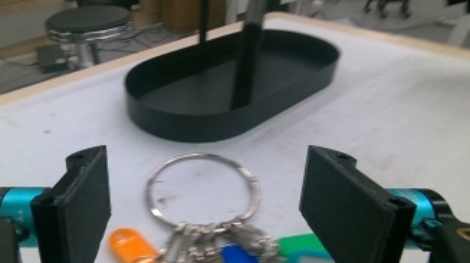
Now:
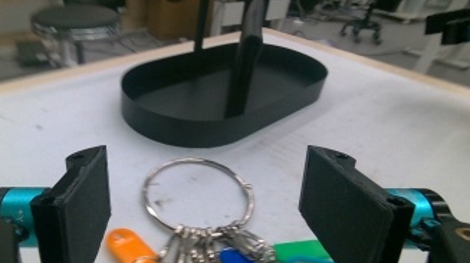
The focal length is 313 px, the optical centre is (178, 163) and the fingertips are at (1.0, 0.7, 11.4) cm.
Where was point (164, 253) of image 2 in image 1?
[164, 251]
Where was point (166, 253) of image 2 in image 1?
[166, 251]
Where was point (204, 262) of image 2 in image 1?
[204, 259]
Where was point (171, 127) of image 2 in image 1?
[175, 123]
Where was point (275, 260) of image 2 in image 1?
[277, 255]
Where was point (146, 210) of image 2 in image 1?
[149, 208]
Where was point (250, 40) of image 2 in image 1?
[250, 29]
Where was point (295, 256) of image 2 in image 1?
[300, 250]
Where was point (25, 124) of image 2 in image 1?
[34, 129]
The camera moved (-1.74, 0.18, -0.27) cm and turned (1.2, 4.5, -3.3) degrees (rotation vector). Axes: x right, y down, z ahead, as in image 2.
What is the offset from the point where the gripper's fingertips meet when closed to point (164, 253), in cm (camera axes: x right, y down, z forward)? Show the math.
In image 1: (164, 251)
Lens distortion: small
Without the rotation = (164, 251) rotated by (-1.2, -4.5, 3.3) degrees = (134, 257)
Shift in x = 134 - 164 = -30 px
Pixels from centre = 134 - 178 = -44 px
Depth = (focal length * move right - pixels from centre * move ahead) / shift = (313 * (-1.74) - (-44) * (-0.27)) / (-30) = (-544.62 - 11.88) / (-30) = -556.5 / (-30) = 18.6 cm
Right of the camera = (x - centre x) * depth / focal length = (164 - 178) * 18.6 / 313 = -0.8 cm
Down from the camera = (y - centre y) * depth / focal length = (253 - 163) * 18.6 / 313 = 5.3 cm
Offset = (right, down, depth) - fingertips = (-0.8, 5.3, 18.6) - (1.0, 0.7, 11.4) = (-1.8, 4.6, 7.2) cm
Would the fingertips close on that exact spot? no
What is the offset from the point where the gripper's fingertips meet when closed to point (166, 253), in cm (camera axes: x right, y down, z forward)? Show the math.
In image 1: (166, 251)
Lens distortion: small
Without the rotation = (166, 251) rotated by (-1.2, -4.5, 3.3) degrees = (136, 257)
Shift in x = 136 - 166 = -30 px
Pixels from centre = 136 - 178 = -42 px
Depth = (focal length * move right - pixels from centre * move ahead) / shift = (313 * (-1.74) - (-42) * (-0.27)) / (-30) = (-544.62 - 11.34) / (-30) = -555.96 / (-30) = 18.5 cm
Right of the camera = (x - centre x) * depth / focal length = (166 - 178) * 18.5 / 313 = -0.7 cm
Down from the camera = (y - centre y) * depth / focal length = (253 - 163) * 18.5 / 313 = 5.3 cm
Offset = (right, down, depth) - fingertips = (-0.7, 5.3, 18.5) - (1.0, 0.7, 11.4) = (-1.7, 4.6, 7.1) cm
Would the fingertips close on that exact spot? no
